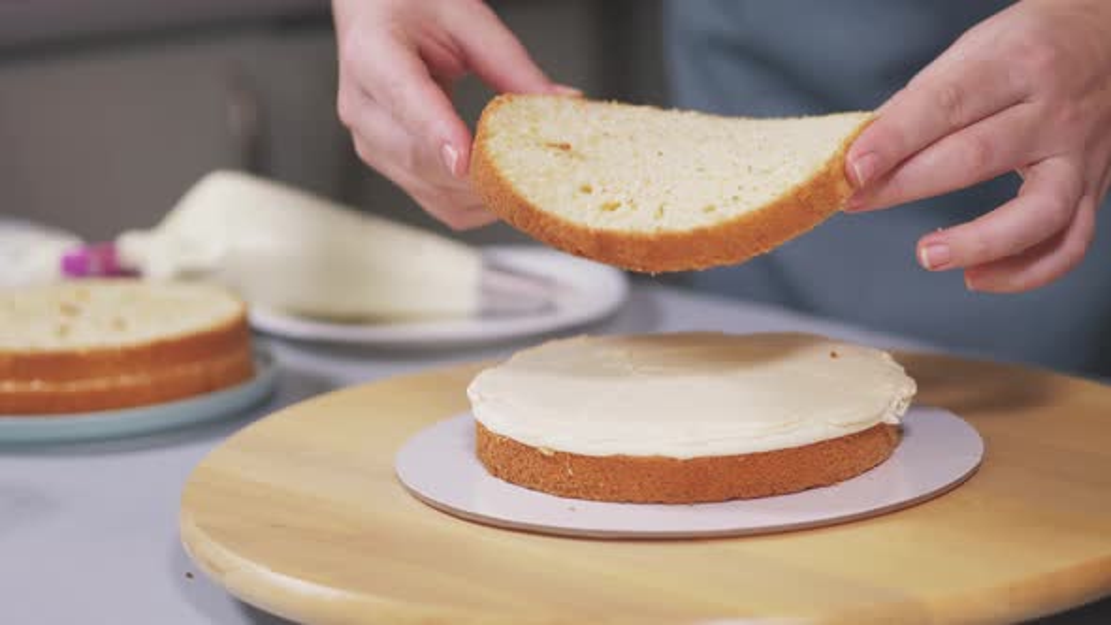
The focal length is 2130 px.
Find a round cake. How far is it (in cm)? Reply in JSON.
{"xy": [690, 416], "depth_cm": 78.1}
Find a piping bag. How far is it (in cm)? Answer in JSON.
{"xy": [309, 258], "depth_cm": 116.0}
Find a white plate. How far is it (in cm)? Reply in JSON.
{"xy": [837, 503], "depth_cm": 76.2}
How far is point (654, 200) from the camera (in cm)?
80.6
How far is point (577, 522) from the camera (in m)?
0.750
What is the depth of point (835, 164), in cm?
79.0
